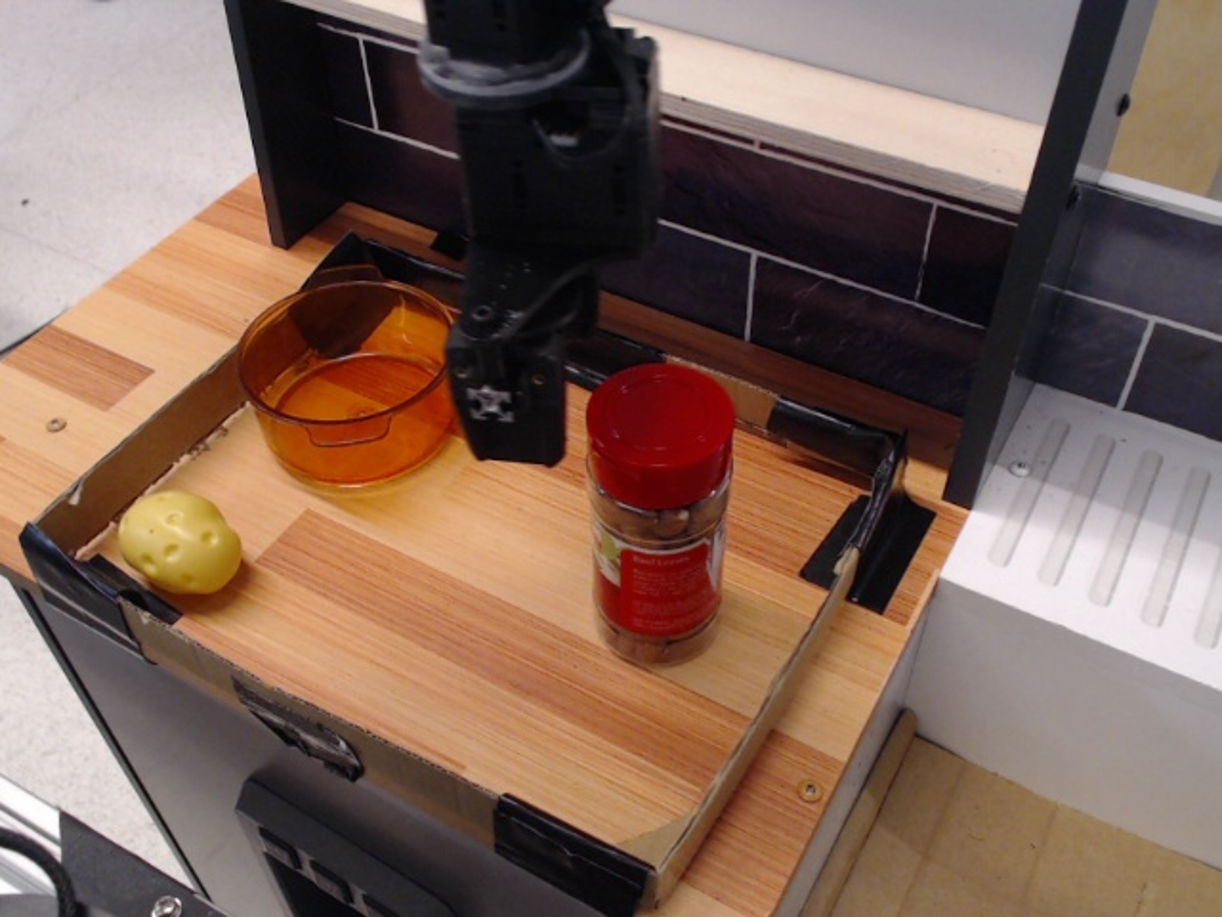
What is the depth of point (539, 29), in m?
0.256
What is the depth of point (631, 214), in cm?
28.3
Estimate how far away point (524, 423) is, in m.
0.316
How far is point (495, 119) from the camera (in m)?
0.269
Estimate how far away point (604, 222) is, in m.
0.286
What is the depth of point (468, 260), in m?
0.289
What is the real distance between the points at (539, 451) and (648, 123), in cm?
9.8
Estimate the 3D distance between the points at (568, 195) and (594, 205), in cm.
0.7
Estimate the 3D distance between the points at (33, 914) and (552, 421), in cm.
16.4
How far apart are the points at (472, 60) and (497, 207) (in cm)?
3.7
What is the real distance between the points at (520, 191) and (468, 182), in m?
0.013
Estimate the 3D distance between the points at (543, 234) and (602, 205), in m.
0.018
